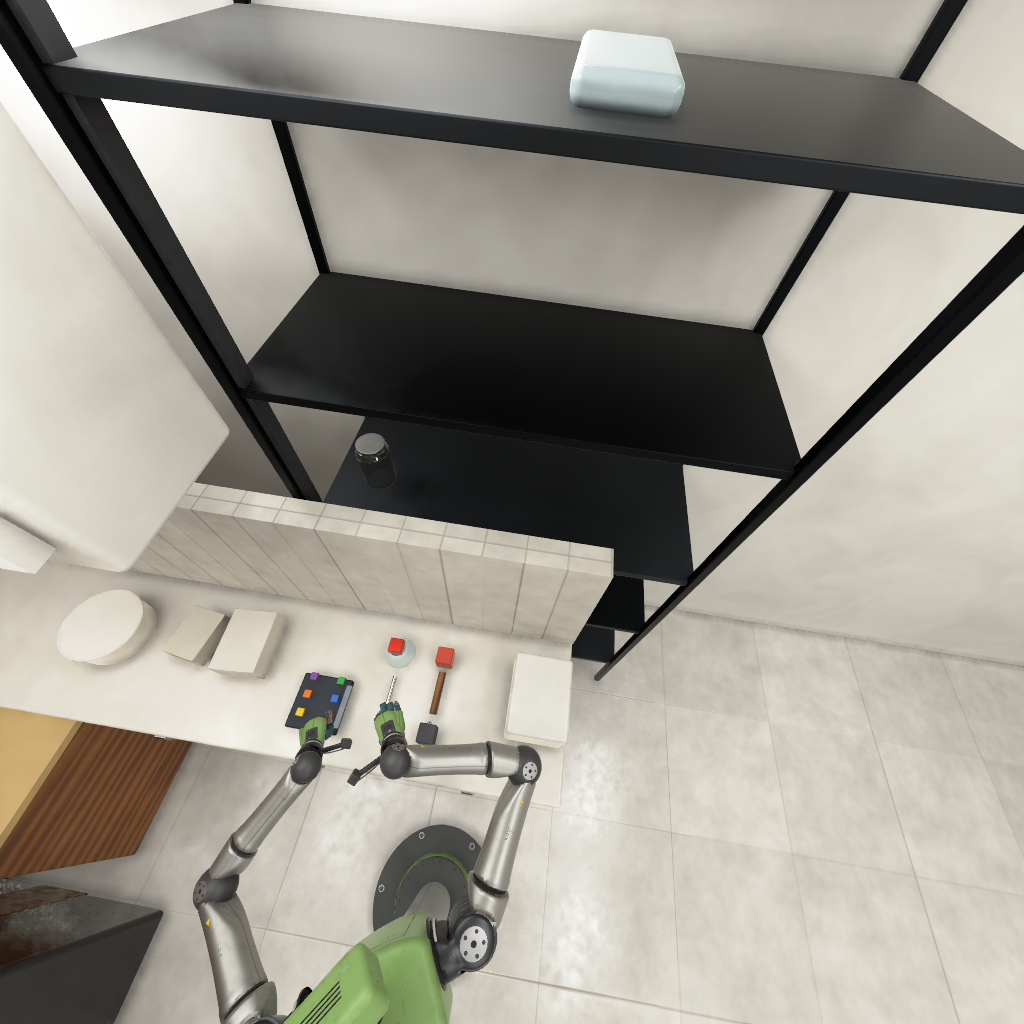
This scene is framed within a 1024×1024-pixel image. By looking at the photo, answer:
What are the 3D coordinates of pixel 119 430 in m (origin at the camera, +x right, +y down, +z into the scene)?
(-0.652, -0.135, 0.696)

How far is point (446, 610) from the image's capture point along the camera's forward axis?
5.123 feet

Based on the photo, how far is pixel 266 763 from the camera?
7.090 ft

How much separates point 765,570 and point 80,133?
8.693 feet

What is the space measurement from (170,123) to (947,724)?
4255mm

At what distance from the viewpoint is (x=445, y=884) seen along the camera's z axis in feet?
6.02

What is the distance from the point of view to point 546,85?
59.2 centimetres

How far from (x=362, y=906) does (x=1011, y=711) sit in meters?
3.77

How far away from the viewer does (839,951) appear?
6.203 feet

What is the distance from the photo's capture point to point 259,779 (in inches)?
83.53

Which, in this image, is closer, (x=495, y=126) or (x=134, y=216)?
(x=495, y=126)

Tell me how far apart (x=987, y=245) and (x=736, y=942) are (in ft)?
8.89

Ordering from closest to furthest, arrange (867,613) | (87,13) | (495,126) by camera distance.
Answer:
(495,126)
(87,13)
(867,613)

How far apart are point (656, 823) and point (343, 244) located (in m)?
2.77

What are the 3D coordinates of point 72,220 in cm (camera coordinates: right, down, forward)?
(-61.3, -40.7, 58.5)

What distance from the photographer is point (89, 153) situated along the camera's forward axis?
58.0cm

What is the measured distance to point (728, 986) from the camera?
180.9cm

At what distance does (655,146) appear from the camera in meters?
0.49

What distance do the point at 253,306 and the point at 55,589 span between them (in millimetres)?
1424

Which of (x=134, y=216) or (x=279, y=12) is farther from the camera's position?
(x=279, y=12)

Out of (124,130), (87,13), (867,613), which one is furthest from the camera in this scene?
(867,613)

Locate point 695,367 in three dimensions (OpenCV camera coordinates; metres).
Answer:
(0.467, -0.368, 1.066)
